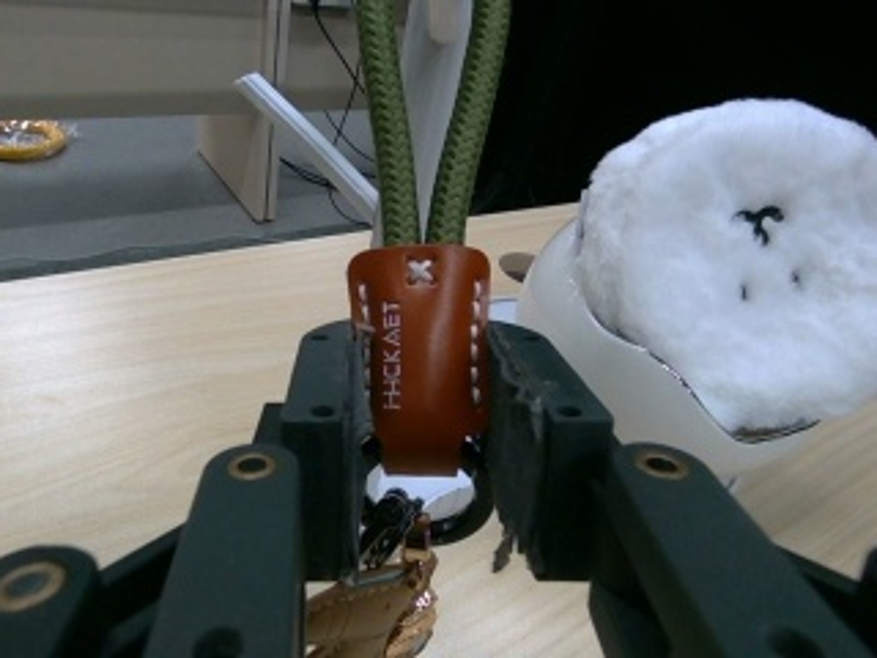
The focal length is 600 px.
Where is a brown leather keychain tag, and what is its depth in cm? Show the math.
Position in the image: (417, 283)
Edges: (419, 245), (419, 472)
Apparent size = 472 - 245 = 227 px
True size ≈ 3.7 cm
Depth = focal length * true size / apparent size = 600 * 3.7 / 227 = 9.8 cm
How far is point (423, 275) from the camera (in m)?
0.10
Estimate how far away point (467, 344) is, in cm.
9.9
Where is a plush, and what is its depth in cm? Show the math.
Position in the image: (757, 256)
Edges: (718, 105), (798, 424)
Apparent size = sqrt((798 - 718)^2 + (424 - 105)^2) = 329 px
True size ≈ 12.5 cm
Depth = focal length * true size / apparent size = 600 * 12.5 / 329 = 22.8 cm
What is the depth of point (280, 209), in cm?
170.7
